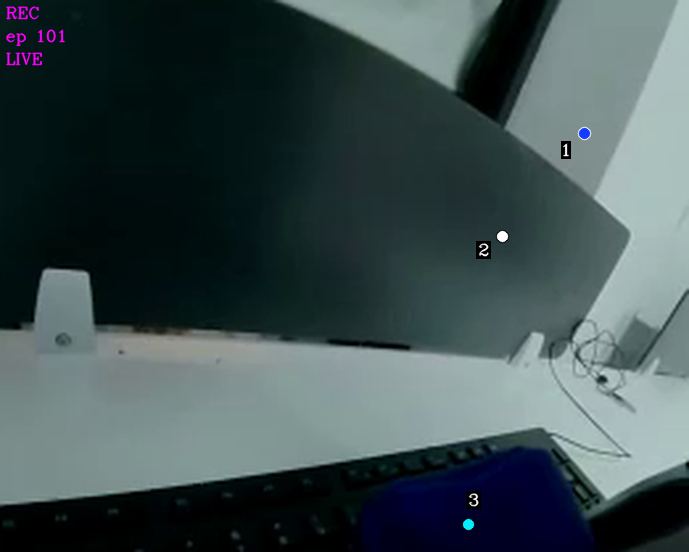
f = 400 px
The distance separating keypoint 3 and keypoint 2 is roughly 356 millimeters.
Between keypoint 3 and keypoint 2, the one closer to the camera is keypoint 3.
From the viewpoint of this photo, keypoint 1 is 620 millimeters away.
